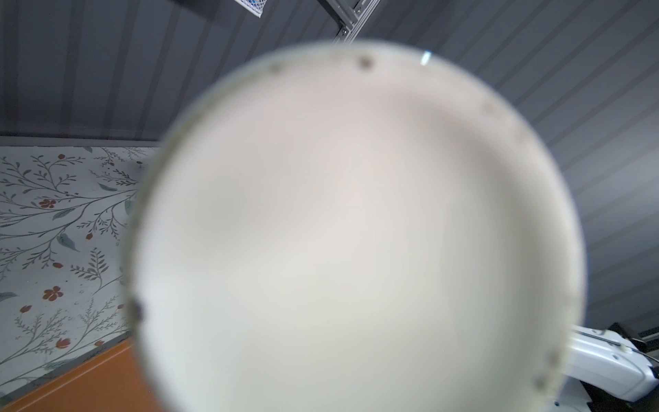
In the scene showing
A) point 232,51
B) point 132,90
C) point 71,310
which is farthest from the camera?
point 232,51

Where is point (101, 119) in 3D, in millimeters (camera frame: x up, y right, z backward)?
(156, -435, -440)

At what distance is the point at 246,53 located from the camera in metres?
0.532

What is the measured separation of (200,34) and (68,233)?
1.249 feet

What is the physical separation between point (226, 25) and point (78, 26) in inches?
8.76

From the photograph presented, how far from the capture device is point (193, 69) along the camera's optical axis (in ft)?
1.577

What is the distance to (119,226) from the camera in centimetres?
37.7

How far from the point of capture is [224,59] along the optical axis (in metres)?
0.507

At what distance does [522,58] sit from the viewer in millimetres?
517

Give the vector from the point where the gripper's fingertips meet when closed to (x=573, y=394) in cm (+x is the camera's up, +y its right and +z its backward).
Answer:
(-21.3, 36.7, -25.2)

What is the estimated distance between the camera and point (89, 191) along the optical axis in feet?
1.245

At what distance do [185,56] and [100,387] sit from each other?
50.3 cm

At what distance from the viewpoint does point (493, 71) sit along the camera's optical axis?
545mm

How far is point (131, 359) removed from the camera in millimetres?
293

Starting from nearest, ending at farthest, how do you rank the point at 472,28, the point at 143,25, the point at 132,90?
the point at 143,25, the point at 132,90, the point at 472,28

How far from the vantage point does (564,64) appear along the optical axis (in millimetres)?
488

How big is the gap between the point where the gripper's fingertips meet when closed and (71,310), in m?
0.382

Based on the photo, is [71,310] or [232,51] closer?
[71,310]

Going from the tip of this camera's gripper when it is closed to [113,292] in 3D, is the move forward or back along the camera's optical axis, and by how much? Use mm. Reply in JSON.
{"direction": "forward", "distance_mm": 230}

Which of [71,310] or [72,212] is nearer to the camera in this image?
[71,310]

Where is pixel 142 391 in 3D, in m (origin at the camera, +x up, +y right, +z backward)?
(-0.212, -0.231, -0.283)

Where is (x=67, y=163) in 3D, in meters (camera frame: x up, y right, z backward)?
(0.066, -0.434, -0.382)

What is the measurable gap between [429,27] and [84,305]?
841 mm

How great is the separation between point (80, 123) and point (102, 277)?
0.288 meters

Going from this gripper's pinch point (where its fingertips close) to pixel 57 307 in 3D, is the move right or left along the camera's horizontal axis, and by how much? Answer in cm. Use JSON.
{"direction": "left", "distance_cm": 33.3}

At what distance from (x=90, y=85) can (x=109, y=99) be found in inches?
1.38

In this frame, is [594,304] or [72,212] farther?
[594,304]
